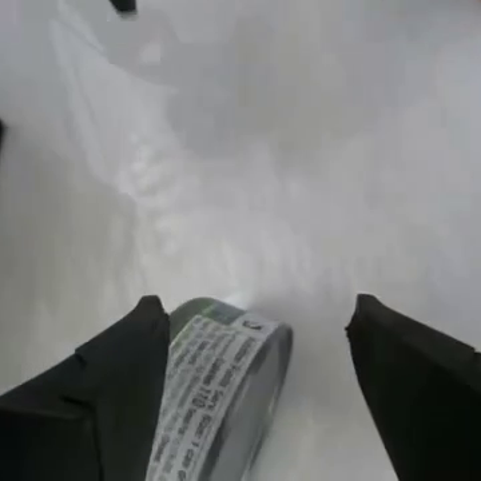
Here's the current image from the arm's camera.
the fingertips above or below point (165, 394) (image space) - above
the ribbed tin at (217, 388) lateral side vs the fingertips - left
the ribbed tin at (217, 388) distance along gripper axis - 0.6 inches
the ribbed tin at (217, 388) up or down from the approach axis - down
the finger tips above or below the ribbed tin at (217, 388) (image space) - above
